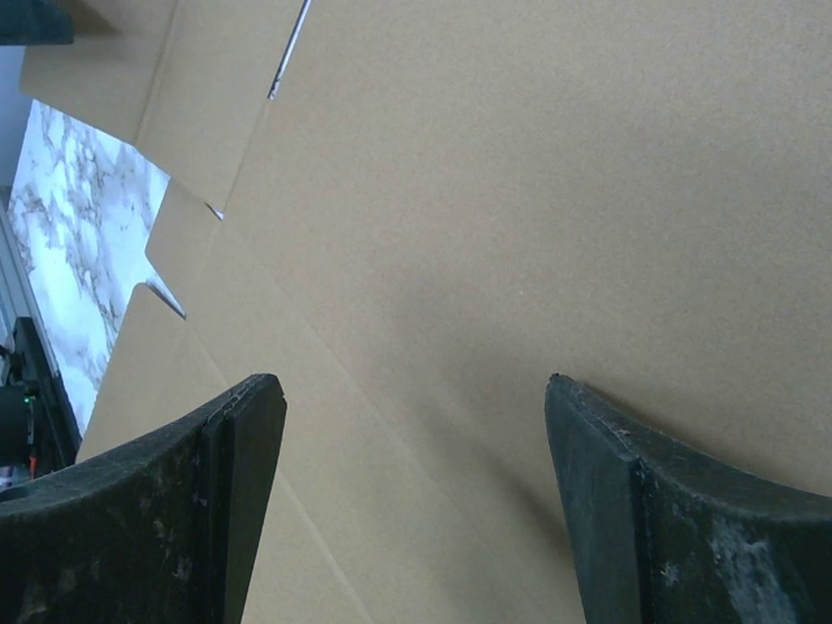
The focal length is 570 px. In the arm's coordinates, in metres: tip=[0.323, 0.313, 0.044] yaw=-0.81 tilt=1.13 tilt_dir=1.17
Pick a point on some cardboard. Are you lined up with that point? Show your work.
Cardboard: pixel (633, 195)
Where the gripper would land, going straight down: (480, 384)
Error right in the picture ≈ 0.050 m
Error up in the picture ≈ 0.048 m
Picture right, in the arm's axes = (cos(yaw), sin(yaw)) = (cos(-0.81), sin(-0.81)) = (0.689, -0.724)
Picture up, in the arm's axes = (-sin(yaw), cos(yaw)) = (0.724, 0.689)
Move = error right × picture right + error up × picture up = 0.050 × (0.689, -0.724) + 0.048 × (0.724, 0.689) = (0.069, -0.003) m
New position = tip + move = (0.323, 0.313) + (0.069, -0.003) = (0.392, 0.310) m
Length of the move = √(0.069² + (-0.003)²) = 0.069 m
Lined up (within 0.02 m)? 0.069 ≥ 0.02, so no
